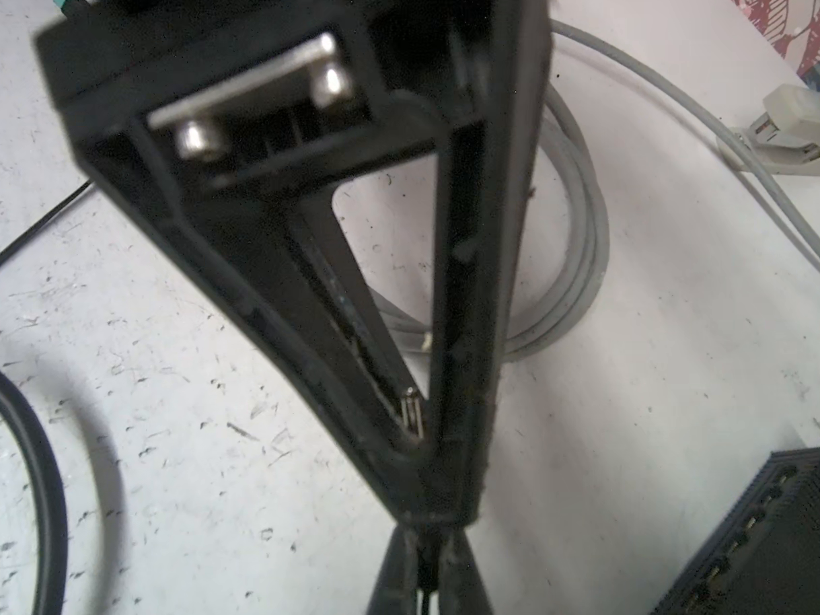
the switch located at (x=798, y=587) relative to gripper (centimeters) ... right 13; down 8; forward 4
fingertip distance (the plug located at (x=426, y=570)) (centimeters) ... 1
